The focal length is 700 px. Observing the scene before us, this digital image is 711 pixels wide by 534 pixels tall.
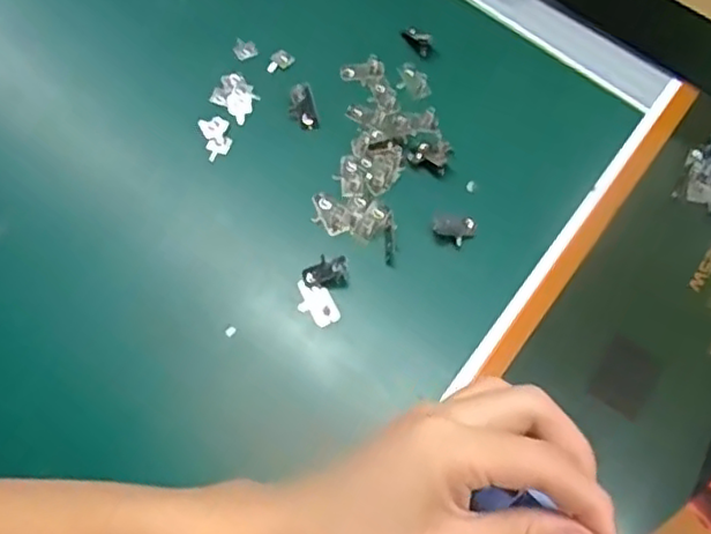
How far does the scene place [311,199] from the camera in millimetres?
431

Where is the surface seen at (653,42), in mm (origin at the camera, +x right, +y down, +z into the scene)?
(249, -188, 598)

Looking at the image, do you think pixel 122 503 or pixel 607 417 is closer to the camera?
pixel 122 503

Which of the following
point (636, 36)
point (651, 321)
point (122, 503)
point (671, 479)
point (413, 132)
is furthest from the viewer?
point (636, 36)

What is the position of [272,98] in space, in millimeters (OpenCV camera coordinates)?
(-54, -110, 461)

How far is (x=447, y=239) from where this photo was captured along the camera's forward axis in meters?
0.420

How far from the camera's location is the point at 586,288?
407 mm

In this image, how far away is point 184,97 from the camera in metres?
0.456

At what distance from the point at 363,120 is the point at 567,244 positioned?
148mm

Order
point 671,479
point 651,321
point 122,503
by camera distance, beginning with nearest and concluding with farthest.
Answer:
point 122,503 → point 671,479 → point 651,321

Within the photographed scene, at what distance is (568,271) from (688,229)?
7.8 cm

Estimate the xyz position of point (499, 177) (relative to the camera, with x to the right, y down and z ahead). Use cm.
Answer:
(8.9, -5.5, 43.9)

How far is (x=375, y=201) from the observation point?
431 millimetres

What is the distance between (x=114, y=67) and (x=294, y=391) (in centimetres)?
24.6

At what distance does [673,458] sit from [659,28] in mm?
382

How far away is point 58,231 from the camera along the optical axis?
0.409m

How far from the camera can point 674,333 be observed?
39.6cm

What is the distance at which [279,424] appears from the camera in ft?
1.271

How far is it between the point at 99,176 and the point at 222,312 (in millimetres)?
117

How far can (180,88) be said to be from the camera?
0.459 metres

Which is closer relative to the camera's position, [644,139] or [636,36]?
[644,139]

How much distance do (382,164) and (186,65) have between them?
151 millimetres

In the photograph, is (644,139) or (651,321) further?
(644,139)
